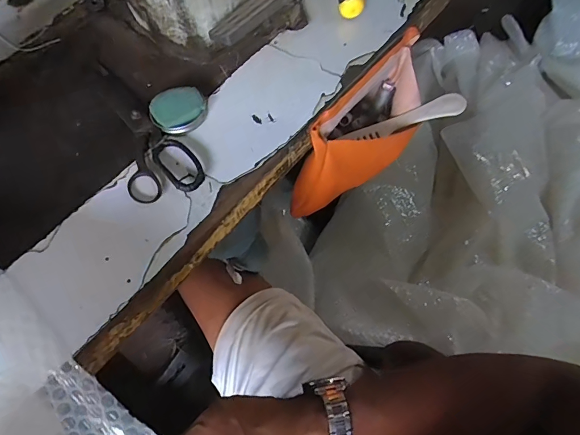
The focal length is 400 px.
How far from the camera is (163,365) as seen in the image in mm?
1016

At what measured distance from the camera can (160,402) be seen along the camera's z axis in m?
0.992

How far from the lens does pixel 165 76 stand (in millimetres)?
421

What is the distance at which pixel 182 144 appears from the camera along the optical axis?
1.239 feet

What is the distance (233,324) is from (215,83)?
296mm

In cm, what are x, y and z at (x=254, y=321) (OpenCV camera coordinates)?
(-4.5, 13.2, 50.2)

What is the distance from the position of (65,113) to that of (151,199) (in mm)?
139

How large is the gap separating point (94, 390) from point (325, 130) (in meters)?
0.326

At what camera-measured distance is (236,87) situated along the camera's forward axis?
41.7 cm

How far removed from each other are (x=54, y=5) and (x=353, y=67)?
0.346m

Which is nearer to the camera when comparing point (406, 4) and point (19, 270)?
point (19, 270)

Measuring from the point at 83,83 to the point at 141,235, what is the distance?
0.613ft

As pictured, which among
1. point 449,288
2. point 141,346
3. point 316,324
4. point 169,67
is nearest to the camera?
point 169,67

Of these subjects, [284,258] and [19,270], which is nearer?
[19,270]

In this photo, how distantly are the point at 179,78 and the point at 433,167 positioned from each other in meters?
0.714

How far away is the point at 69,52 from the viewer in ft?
1.400

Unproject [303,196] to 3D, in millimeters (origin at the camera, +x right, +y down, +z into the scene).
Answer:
(19, -29, 548)

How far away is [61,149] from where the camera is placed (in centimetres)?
38.4

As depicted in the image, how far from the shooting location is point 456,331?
766 mm

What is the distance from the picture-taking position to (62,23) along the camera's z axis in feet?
1.457

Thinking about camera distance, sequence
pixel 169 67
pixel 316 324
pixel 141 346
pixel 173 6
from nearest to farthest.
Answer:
pixel 173 6
pixel 169 67
pixel 316 324
pixel 141 346

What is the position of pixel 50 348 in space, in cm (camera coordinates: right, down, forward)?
(-18.6, 10.1, 30.7)

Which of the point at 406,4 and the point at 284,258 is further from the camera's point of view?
the point at 284,258
